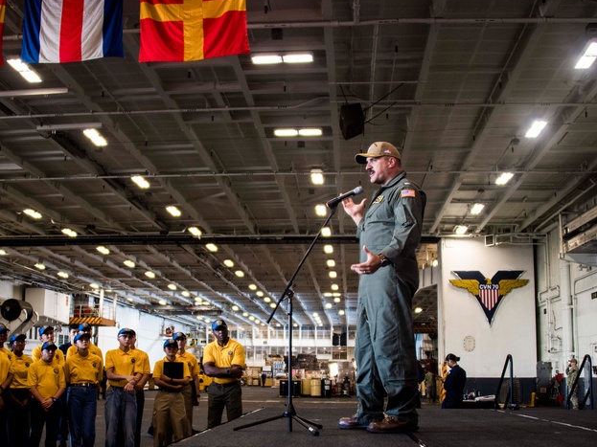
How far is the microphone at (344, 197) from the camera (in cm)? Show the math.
Edges: (327, 207), (362, 187)
Actual span across the line of sight ≈ 26.0 cm
Apparent span = √((362 - 327)² + (207 - 187)²) = 40 px
Focal length ≈ 600 px
Depth = focal length · actual span / apparent span = 600 · 26.0 / 40 = 390.0 cm
